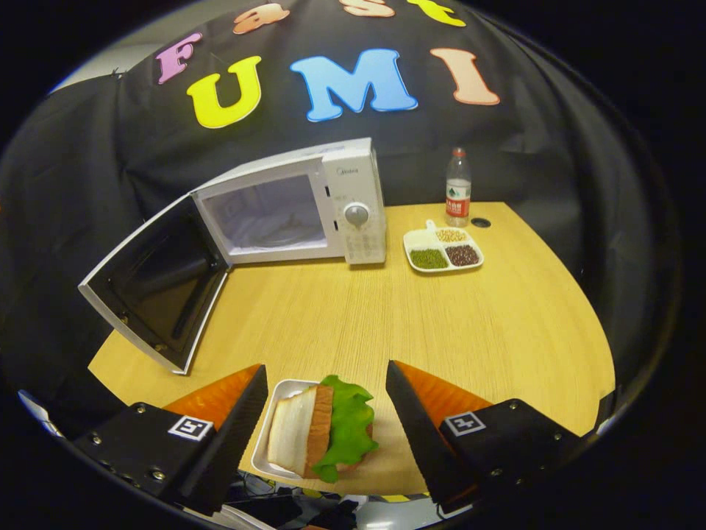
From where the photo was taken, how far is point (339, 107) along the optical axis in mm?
556

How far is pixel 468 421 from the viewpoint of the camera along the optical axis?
0.220 ft

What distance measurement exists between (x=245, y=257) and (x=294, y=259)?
122mm

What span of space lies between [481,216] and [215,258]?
0.721 meters

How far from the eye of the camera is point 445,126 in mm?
562

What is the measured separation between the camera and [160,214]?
306 mm

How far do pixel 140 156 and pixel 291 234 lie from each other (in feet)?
2.929

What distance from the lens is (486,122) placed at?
0.522 metres

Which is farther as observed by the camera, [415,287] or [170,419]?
[415,287]

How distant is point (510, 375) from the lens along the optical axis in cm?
23.5

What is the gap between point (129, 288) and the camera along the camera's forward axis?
213 mm

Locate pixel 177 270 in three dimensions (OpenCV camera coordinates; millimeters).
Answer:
(-314, 10, 339)

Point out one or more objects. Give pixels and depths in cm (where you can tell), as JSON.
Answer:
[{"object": "food", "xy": [324, 431]}, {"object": "small white tray", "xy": [263, 450]}, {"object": "microwave oven", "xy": [321, 198], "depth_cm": 41.3}, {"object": "table", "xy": [476, 331], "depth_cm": 31.1}, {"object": "water bottle", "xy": [457, 188]}]

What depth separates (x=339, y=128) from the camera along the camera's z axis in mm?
597

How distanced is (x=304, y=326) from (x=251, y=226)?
315 millimetres

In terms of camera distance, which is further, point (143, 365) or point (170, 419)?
point (143, 365)

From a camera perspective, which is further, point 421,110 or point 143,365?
point 421,110

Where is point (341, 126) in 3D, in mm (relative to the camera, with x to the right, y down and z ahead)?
(-20, -470, 593)
